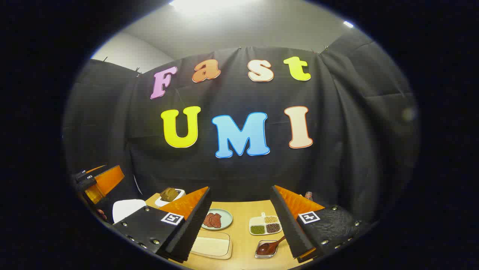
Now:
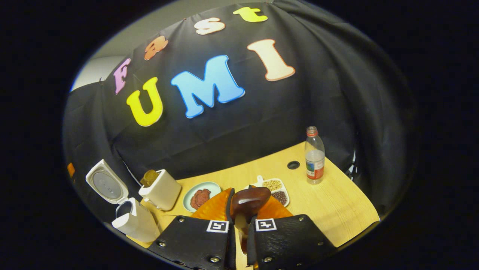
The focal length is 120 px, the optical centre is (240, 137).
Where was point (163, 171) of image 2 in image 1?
[182, 191]
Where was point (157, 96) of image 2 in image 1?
[195, 126]
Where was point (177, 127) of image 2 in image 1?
[202, 159]
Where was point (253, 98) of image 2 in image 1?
[273, 157]
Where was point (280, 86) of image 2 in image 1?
[296, 152]
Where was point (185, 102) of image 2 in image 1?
[218, 143]
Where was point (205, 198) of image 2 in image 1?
[217, 220]
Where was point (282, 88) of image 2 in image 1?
[297, 154]
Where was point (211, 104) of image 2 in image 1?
[240, 153]
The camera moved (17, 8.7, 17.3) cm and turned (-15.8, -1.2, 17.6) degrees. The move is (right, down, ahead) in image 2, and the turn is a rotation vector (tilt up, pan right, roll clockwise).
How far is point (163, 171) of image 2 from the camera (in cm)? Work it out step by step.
Match in image 1: (182, 191)
Lens distortion: too large to triangulate
Estimated depth ≈ 52.5 cm
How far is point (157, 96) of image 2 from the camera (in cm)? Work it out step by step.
Match in image 1: (195, 126)
Lens distortion: too large to triangulate
Estimated depth ≈ 55.6 cm
